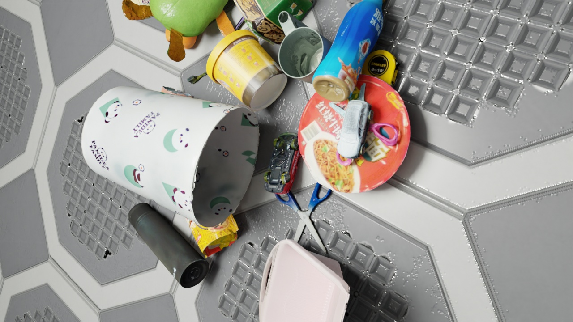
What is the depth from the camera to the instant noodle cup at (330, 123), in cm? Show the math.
Edge pixels: (360, 75), (360, 192)
Physical span parallel to the image plane: about 19.6 cm
Span in pixels = 192 - 75 = 117 px
Focal length: about 410 px
Distance from the camera = focal length * physical span / span in pixels = 410 * 19.6 / 117 = 68.7 cm
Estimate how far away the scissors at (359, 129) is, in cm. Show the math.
Edge pixels: (361, 85), (395, 144)
Physical span parallel to the image plane: about 10.6 cm
Span in pixels = sqrt((395 - 361)^2 + (144 - 85)^2) = 68 px
Distance from the camera = focal length * physical span / span in pixels = 410 * 10.6 / 68 = 63.9 cm
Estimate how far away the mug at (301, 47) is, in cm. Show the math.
Edge pixels: (278, 17), (331, 45)
Physical span parallel to the image plane: about 10.3 cm
Span in pixels = sqrt((331 - 278)^2 + (45 - 17)^2) = 60 px
Distance from the camera = focal length * physical span / span in pixels = 410 * 10.3 / 60 = 70.4 cm
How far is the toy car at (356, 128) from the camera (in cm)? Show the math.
Edge pixels: (360, 100), (348, 158)
Physical span parallel to the image plane: about 8.9 cm
Span in pixels = sqrt((360 - 348)^2 + (158 - 100)^2) = 59 px
Distance from the camera = focal length * physical span / span in pixels = 410 * 8.9 / 59 = 61.8 cm
